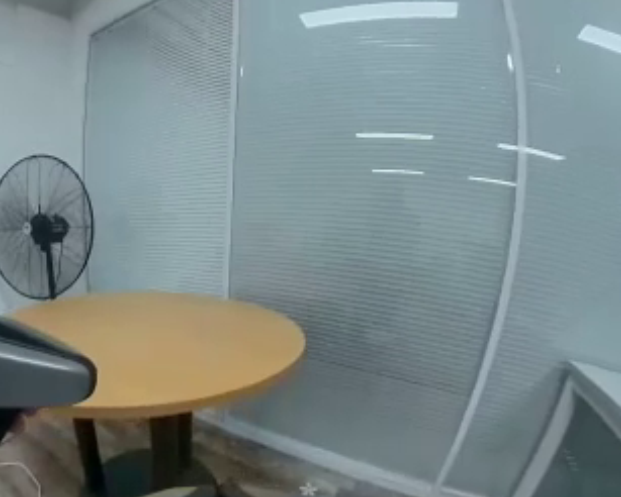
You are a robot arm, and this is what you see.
depth at the point at (85, 481): 68.2 cm.
camera range to the fan at pixel (43, 229): 121.9 cm.
farther of the point at (90, 273) and the point at (17, 399): The point at (90, 273).
